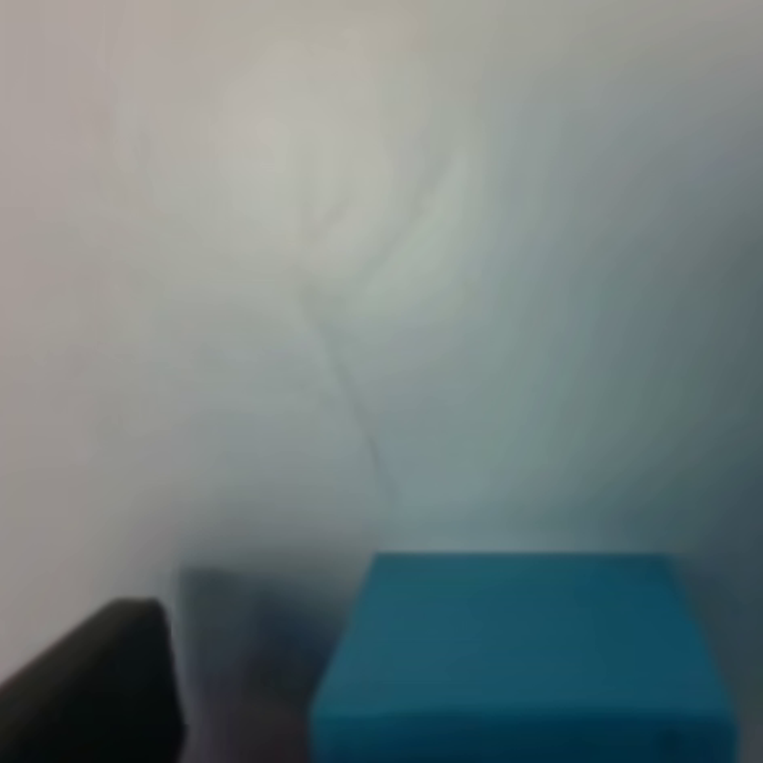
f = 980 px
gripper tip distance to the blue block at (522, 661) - 0.7 inches.
